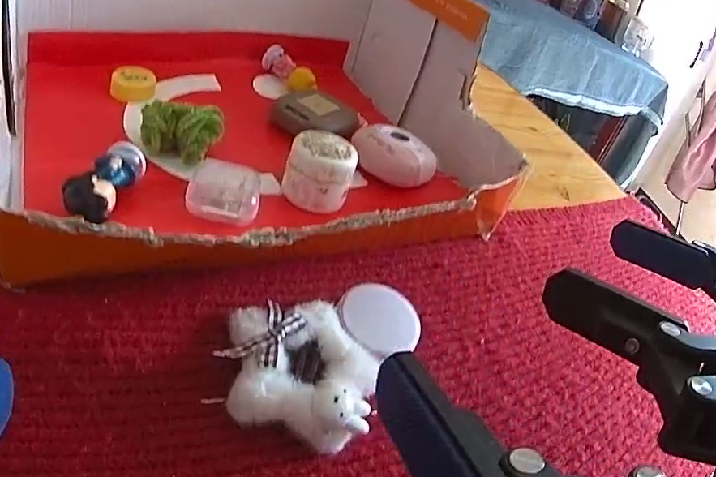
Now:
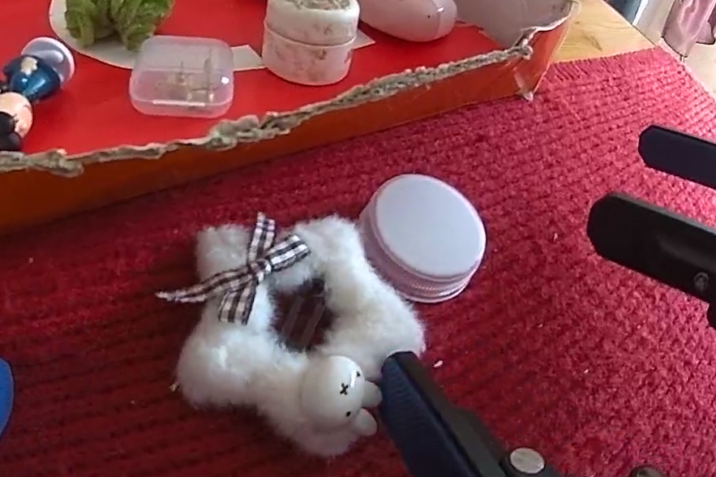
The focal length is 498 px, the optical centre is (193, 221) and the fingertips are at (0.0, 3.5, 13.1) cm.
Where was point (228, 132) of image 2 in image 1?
[254, 236]
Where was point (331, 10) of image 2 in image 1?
[336, 160]
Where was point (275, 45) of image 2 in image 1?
[292, 179]
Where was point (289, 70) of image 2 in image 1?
[300, 198]
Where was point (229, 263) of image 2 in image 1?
[257, 331]
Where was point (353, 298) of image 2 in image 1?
[338, 350]
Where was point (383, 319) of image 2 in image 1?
[359, 363]
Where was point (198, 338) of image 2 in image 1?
[244, 378]
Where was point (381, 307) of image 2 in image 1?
[356, 356]
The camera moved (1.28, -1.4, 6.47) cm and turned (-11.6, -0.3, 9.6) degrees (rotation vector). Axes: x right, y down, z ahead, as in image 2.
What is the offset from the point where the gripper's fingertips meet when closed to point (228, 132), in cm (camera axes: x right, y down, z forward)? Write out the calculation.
Same point in image 1: (254, 236)
Lens distortion: small
Corrected for the turn = (254, 236) rotated by (11.6, 0.3, -9.6) degrees = (251, 124)
Parallax in x = 251 − 228 = 23 px
Pixels from centre = 251 − 193 = 58 px
Depth = (focal length × move right − pixels from centre × move ahead) ÷ parallax = (498 × 1.28 − 58 × 6.47) ÷ 23 = (637.44 − 375.26) ÷ 23 = 262.18 ÷ 23 = 11.4 cm
Right of the camera = (x − centre x) × depth ÷ focal length = (228 − 193) × 11.4 ÷ 498 = 0.8 cm
Down from the camera = (y − centre y) × depth ÷ focal length = (132 − 221) × 11.4 ÷ 498 = -2.0 cm
Offset = (right, down, depth) − fingertips = (0.8, -2.0, 11.4) − (0.0, 3.5, 13.1) = (0.8, -5.5, -1.7) cm
Would the fingertips close on that exact spot? no
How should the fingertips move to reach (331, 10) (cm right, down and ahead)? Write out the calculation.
Same point in image 1: (336, 160)
Lens distortion: too large to triangulate
Depth ≈ 15.9 cm
Right of the camera ≈ 4.8 cm
Down from the camera ≈ -7.4 cm
Offset = (right, down, depth) − fingertips = (4.8, -7.4, 15.9) − (0.0, 3.5, 13.1) = (4.8, -10.9, 2.8) cm
Would the fingertips close on that exact spot? no
